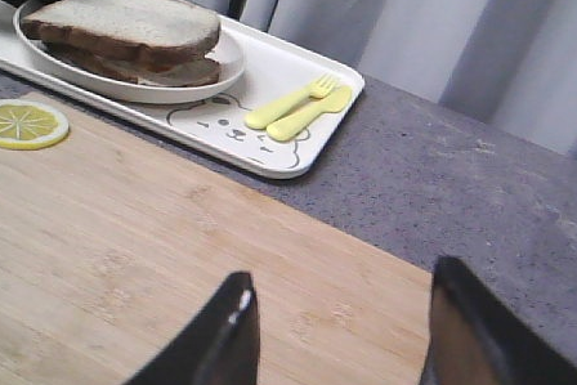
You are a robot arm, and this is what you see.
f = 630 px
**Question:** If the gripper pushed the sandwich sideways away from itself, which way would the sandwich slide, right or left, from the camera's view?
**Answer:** left

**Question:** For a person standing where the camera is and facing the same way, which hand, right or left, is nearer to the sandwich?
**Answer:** left

